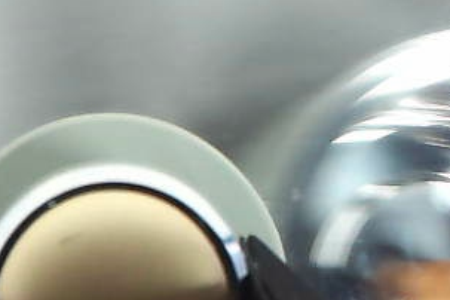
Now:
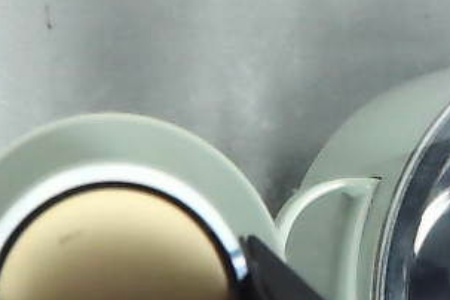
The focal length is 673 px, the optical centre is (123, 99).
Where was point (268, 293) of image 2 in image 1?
on the gripper
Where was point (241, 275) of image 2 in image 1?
on the gripper
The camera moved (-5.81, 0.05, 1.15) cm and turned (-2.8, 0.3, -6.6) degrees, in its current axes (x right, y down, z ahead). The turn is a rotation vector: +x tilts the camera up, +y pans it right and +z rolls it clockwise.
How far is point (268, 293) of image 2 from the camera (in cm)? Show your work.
Match in image 1: it moves with the camera, so can't triangulate
Estimated depth ≈ 10.4 cm
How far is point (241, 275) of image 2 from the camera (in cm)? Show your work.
Match in image 1: it moves with the camera, so can't triangulate
Estimated depth ≈ 10.9 cm
